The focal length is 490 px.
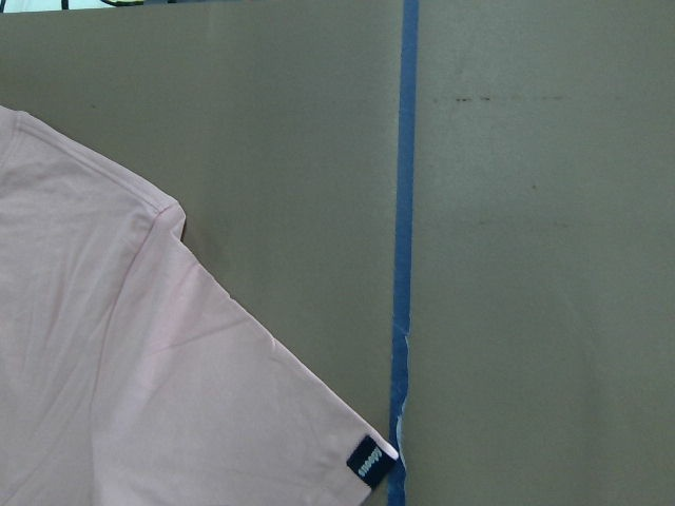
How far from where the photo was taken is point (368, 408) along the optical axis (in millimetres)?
274

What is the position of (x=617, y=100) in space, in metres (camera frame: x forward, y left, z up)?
(0.294, -0.168, 0.091)

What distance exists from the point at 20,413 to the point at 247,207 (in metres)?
0.18

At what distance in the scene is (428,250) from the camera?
0.29m

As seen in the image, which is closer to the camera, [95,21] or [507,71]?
[507,71]

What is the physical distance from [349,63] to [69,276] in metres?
0.23

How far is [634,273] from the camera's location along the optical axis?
272 mm

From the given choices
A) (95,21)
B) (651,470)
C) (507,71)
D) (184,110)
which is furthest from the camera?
(95,21)

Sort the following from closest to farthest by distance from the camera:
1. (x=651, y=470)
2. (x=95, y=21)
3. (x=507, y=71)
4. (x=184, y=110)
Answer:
(x=651, y=470), (x=507, y=71), (x=184, y=110), (x=95, y=21)

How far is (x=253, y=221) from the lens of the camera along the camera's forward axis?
12.03 inches

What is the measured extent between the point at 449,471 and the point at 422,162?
0.582 feet

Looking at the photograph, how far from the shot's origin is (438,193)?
11.63 inches

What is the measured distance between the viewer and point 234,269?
0.30 metres

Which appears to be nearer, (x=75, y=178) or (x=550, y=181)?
(x=550, y=181)

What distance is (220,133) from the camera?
32.1cm

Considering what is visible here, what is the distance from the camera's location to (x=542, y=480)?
0.837ft

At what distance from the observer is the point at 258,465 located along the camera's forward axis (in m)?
0.27

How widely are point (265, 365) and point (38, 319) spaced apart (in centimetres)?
14.9

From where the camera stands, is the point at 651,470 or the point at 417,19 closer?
the point at 651,470

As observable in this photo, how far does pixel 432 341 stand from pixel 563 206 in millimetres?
110

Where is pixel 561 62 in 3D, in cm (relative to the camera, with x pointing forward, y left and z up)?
(30.4, -13.9, 11.8)

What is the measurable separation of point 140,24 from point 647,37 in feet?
1.10

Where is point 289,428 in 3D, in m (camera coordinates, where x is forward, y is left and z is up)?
(0.276, 0.028, -0.100)
